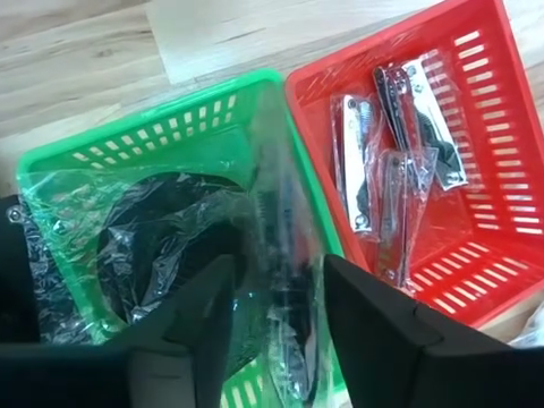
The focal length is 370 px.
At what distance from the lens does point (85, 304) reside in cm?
14.2

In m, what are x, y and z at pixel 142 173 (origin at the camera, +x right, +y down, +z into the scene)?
(-0.054, -0.012, 0.150)

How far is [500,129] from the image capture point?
20.5cm

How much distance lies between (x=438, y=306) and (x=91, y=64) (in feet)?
0.756

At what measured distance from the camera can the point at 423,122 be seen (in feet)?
0.724

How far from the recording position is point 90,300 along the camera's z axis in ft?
0.468

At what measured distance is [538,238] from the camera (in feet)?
0.687

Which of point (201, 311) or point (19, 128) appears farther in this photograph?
point (19, 128)

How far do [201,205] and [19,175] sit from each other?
0.070m

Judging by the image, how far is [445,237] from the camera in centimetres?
24.5

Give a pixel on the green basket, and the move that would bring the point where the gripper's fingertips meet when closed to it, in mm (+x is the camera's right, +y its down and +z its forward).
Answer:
[136, 149], offset (-67, -46, 60)

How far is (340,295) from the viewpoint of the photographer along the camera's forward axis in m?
0.091

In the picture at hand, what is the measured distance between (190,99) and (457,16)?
0.132m

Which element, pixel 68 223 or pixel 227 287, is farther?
pixel 68 223

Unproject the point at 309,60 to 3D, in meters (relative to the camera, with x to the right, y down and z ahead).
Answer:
(0.022, -0.083, 0.215)

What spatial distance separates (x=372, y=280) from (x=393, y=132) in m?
0.155

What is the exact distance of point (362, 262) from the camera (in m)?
0.172
